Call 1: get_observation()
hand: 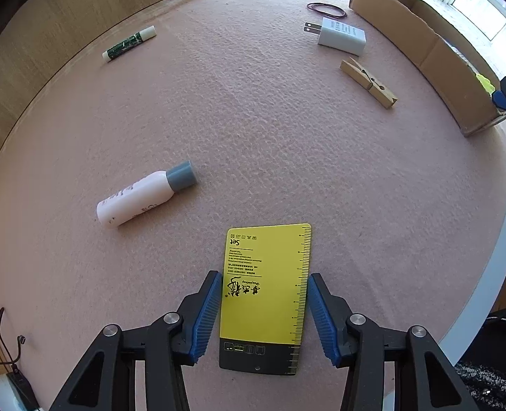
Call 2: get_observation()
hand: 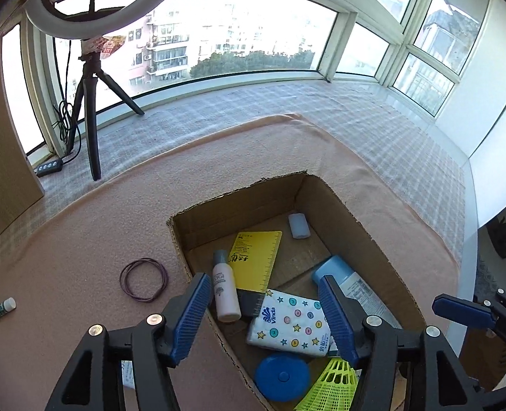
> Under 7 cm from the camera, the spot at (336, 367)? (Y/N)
N
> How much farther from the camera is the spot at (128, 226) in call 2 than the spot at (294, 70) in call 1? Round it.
7 cm
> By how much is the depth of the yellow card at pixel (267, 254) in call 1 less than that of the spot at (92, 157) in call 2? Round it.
13 cm
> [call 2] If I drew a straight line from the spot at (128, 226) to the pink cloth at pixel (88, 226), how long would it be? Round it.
6 cm
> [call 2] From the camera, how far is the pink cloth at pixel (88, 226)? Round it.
22 cm
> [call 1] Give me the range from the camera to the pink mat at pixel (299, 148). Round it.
14 cm
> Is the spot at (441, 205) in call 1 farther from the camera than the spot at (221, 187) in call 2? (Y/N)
N
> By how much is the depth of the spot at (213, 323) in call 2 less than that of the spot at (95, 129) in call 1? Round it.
2 cm
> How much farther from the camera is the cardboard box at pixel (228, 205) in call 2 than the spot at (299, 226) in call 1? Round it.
9 cm
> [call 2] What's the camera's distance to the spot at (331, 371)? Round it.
13 cm
